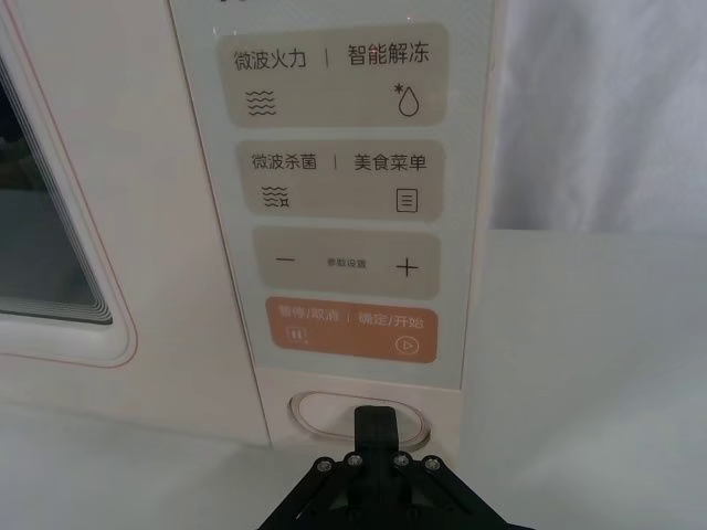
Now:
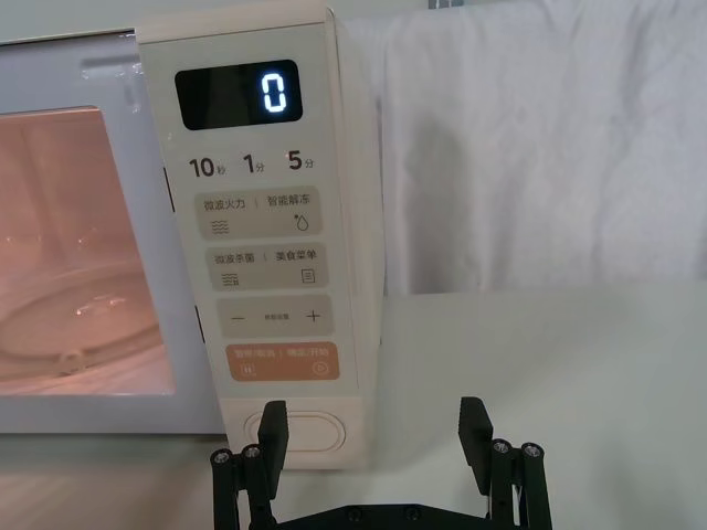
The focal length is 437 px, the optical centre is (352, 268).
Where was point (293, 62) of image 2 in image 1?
out of view
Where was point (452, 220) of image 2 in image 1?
[559, 139]
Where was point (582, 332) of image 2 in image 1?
out of view
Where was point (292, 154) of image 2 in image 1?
out of view
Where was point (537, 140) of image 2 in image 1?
[706, 28]
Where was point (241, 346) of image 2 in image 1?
[289, 300]
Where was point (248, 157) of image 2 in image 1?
out of view
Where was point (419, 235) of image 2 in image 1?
[512, 156]
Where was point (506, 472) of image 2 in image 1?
on the gripper
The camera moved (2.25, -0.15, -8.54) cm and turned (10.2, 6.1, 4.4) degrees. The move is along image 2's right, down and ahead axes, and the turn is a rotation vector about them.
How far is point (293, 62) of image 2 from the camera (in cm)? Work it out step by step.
Match in image 1: out of view, so can't triangulate
Depth by eye ≈ 17.5 cm
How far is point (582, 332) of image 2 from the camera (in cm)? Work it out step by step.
Match in image 1: out of view, so can't triangulate
Depth by eye ≈ 39.3 cm
